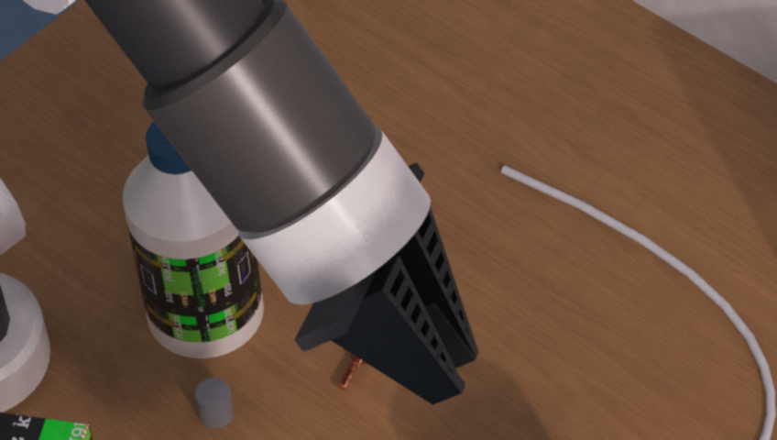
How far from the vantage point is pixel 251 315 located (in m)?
1.238

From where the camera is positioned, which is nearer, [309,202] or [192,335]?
[309,202]

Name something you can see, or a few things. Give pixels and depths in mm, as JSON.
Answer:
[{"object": "cylinder", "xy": [214, 402], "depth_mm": 1199}]

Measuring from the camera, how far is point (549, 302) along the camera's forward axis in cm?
125.7

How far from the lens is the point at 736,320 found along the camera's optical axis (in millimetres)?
1238

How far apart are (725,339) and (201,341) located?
286 mm

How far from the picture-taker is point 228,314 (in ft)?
3.999

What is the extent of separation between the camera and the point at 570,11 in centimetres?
139.5

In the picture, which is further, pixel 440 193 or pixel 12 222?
pixel 440 193

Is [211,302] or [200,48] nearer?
[200,48]

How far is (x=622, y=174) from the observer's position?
1.312 metres

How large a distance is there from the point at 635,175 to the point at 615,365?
0.443ft

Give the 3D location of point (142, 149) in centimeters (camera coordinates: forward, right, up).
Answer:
(133.9, -14.6, 4.1)

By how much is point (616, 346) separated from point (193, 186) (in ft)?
0.832

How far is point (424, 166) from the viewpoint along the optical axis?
132.2 cm

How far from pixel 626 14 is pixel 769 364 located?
271 millimetres

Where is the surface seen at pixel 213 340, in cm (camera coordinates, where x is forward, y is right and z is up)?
(123.0, -9.5, -6.6)

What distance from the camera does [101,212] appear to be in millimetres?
1310
